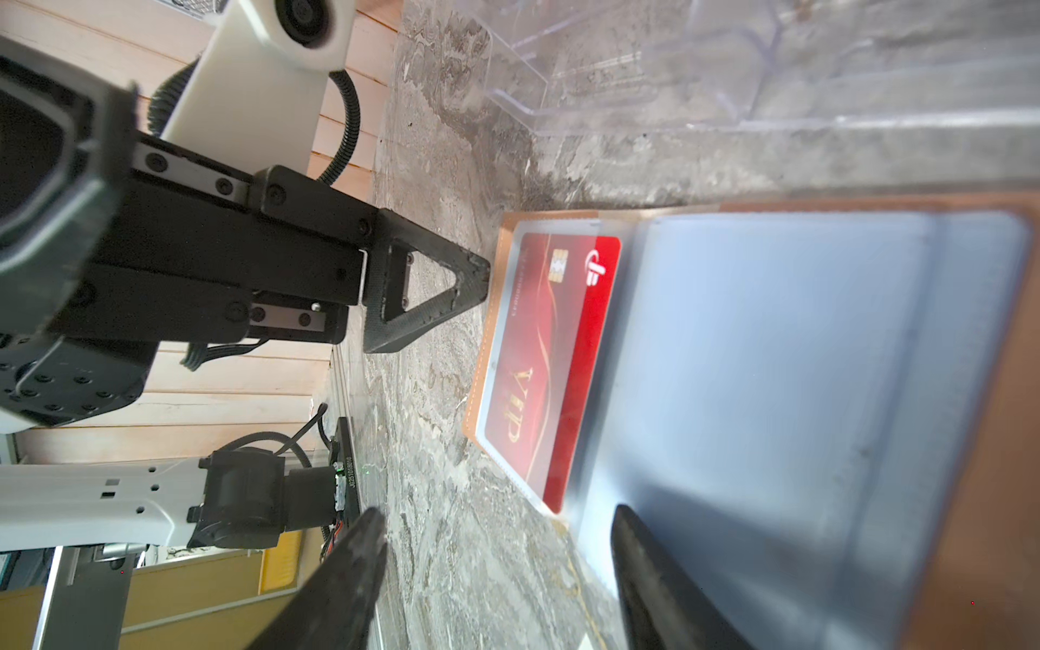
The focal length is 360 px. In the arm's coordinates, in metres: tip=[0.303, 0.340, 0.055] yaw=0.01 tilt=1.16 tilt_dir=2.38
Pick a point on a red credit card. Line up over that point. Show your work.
Red credit card: at (565, 265)
Where the gripper would land: (600, 509)
Gap right in the picture ~ -0.005 m
Gap up in the picture ~ 0.076 m
Picture right, in the arm's axes = (cos(yaw), sin(yaw)) = (cos(0.01), sin(0.01)) = (1.000, 0.010)
Picture up, in the arm's axes = (-sin(yaw), cos(yaw)) = (-0.010, 1.000)
Move = gap right * picture right + gap up * picture up = -0.005 * (1.000, 0.010) + 0.076 * (-0.010, 1.000) = (-0.006, 0.076) m
Goal = tip + move = (0.303, 0.340) + (-0.006, 0.076) = (0.297, 0.416) m
Length of the move = sqrt((-0.006)**2 + 0.076**2) = 0.076 m
Already lined up (within 0.02 m)? 0.076 >= 0.02, so no
